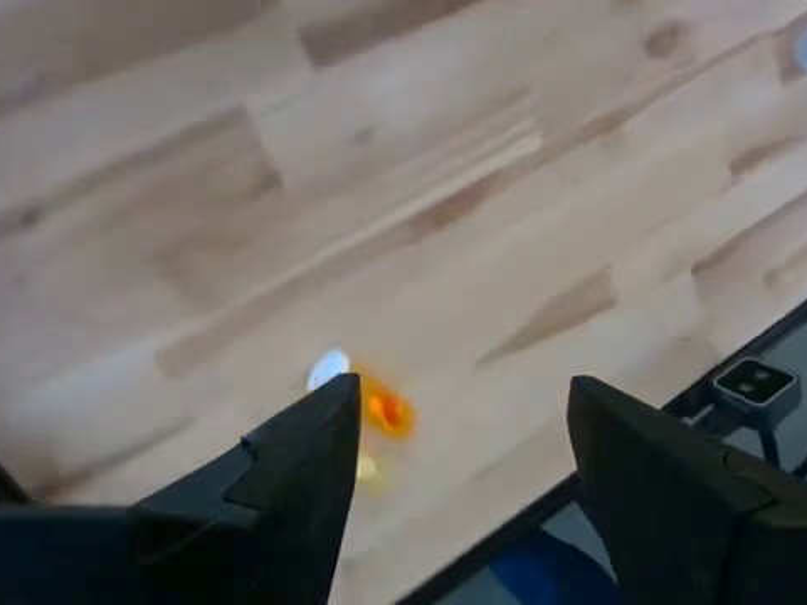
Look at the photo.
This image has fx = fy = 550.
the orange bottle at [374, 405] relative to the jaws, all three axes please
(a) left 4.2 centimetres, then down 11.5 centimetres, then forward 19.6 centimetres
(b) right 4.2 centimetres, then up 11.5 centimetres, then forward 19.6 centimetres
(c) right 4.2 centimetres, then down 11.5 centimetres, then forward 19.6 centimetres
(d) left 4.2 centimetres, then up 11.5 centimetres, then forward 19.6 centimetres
(a) left 4.2 centimetres, then down 11.5 centimetres, then forward 19.6 centimetres
